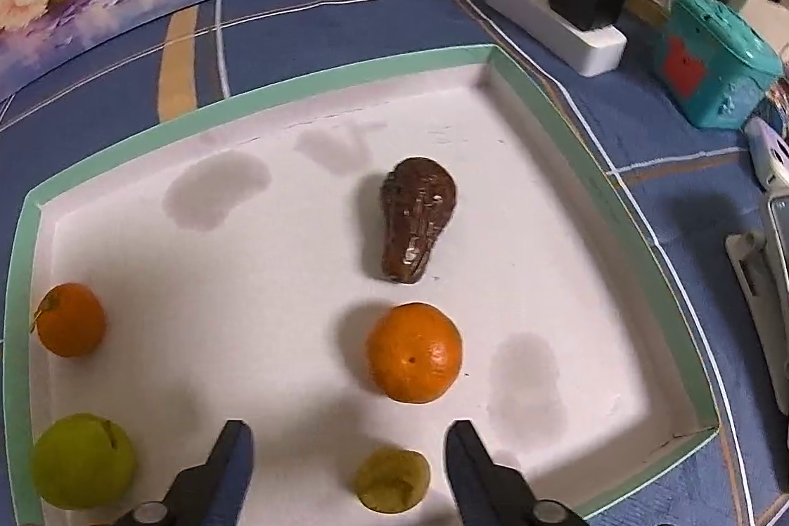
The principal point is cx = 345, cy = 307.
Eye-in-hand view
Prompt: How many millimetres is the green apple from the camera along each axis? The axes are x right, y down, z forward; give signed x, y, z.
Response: -99, 54, 135

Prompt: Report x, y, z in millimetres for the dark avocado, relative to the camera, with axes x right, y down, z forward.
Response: 27, -36, 166

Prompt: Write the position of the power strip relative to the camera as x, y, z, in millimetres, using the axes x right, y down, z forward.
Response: 147, -208, 222

